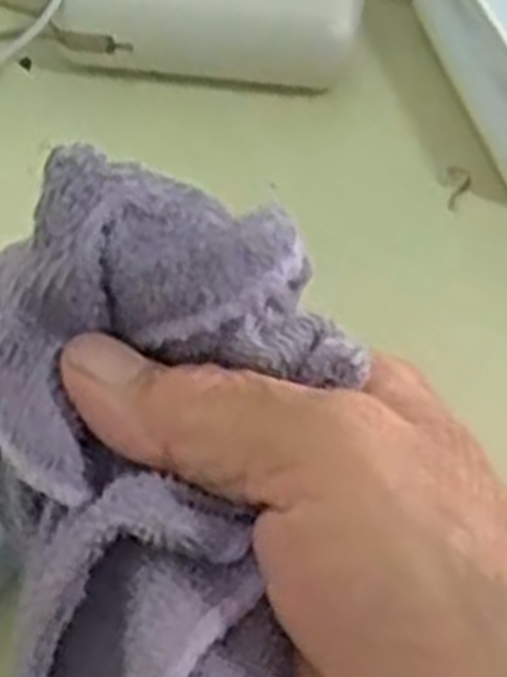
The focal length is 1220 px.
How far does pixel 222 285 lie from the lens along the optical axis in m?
0.230

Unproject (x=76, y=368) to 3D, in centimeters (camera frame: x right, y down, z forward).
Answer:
(-3.3, 0.6, 23.2)

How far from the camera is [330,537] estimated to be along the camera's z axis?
196mm

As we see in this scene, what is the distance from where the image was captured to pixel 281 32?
0.427m

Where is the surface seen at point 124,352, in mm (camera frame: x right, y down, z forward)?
(-25, 3, 237)

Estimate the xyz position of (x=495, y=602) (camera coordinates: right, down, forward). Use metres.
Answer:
(0.038, 0.042, 0.190)

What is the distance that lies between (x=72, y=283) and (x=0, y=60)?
0.780 feet

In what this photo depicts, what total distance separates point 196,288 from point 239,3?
0.229 meters

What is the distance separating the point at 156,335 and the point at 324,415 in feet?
0.153

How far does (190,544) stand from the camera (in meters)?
0.218

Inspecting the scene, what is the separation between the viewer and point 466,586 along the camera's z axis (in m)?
0.190

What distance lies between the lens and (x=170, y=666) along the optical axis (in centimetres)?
20.5

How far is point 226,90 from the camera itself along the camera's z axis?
434mm

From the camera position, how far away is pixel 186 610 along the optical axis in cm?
21.2

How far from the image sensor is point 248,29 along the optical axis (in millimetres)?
431

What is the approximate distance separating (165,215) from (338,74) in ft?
0.678
